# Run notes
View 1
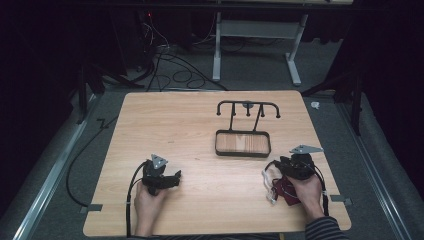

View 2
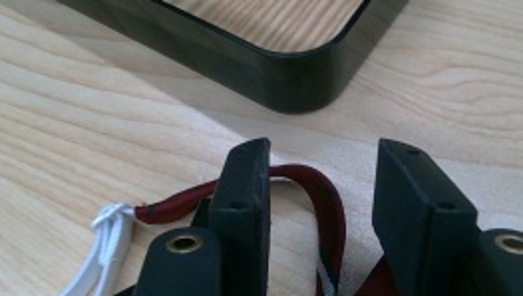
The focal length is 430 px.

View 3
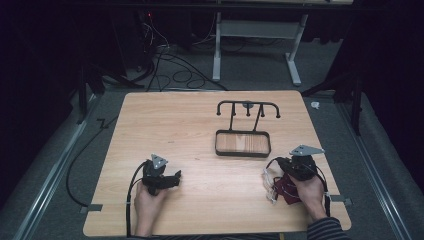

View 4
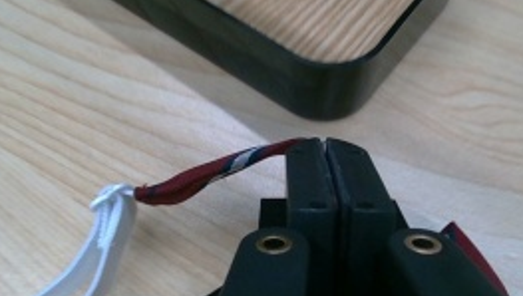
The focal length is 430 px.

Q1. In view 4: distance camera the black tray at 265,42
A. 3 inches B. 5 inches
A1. B

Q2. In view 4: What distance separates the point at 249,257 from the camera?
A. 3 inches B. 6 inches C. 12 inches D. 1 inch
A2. A

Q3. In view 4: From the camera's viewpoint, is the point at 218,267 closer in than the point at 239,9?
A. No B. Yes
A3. B

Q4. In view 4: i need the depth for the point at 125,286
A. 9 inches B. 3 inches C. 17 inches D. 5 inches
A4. D

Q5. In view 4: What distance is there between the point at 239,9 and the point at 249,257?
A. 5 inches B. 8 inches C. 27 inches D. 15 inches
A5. A

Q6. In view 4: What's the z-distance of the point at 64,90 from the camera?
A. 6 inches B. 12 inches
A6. A

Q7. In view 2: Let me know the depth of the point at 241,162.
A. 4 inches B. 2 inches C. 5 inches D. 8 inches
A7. A

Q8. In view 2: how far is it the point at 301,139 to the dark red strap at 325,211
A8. 1 inch.

